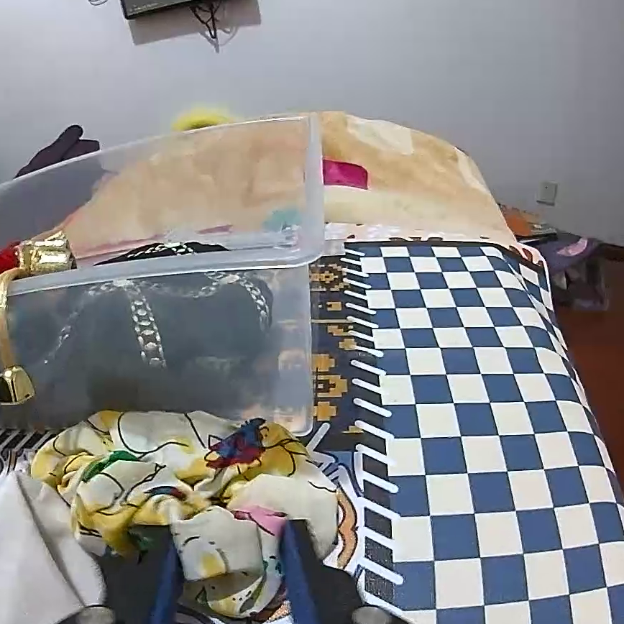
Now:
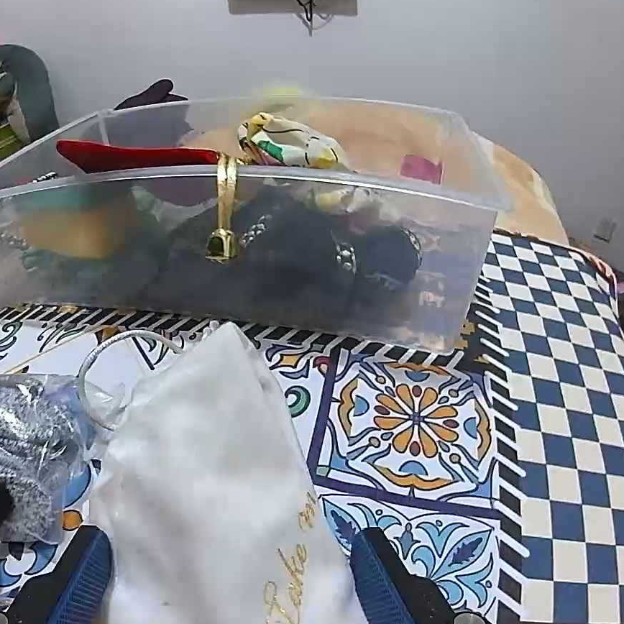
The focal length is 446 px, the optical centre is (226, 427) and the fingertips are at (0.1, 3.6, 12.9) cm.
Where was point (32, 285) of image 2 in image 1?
out of view
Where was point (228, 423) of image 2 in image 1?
[12, 582]
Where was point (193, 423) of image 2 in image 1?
out of view
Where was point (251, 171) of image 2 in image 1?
[29, 286]
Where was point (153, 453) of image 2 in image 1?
out of view
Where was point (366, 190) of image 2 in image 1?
[138, 283]
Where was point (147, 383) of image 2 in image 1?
out of view
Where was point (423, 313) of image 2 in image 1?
[280, 381]
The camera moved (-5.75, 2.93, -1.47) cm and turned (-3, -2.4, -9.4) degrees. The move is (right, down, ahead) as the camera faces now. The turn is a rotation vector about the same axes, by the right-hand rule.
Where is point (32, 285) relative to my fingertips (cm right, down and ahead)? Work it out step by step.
Match in image 1: out of view, so can't triangulate
Depth by eye: about 21.4 cm
Right of the camera: about -10.4 cm
Down from the camera: about -7.6 cm
From the fingertips = (right, down, depth) - fingertips = (-10.4, -7.6, 21.4) - (0.1, 3.6, 12.9) = (-10.5, -11.2, 8.5) cm
Between the fingers? no
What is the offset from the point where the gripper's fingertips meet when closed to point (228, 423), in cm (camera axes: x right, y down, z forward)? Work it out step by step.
Match in image 1: (12, 582)
Lens distortion: too large to triangulate
Depth by eye: about 11.9 cm
Right of the camera = (x - centre x) * depth / focal length = (228 - 226) * 11.9 / 446 = 0.1 cm
Down from the camera = (y - centre y) * depth / focal length = (423 - 427) * 11.9 / 446 = -0.1 cm
From the fingertips = (right, down, depth) - fingertips = (0.1, -0.1, 11.9) - (0.1, 3.6, 12.9) = (0.0, -3.7, -1.0) cm
Between the fingers? no
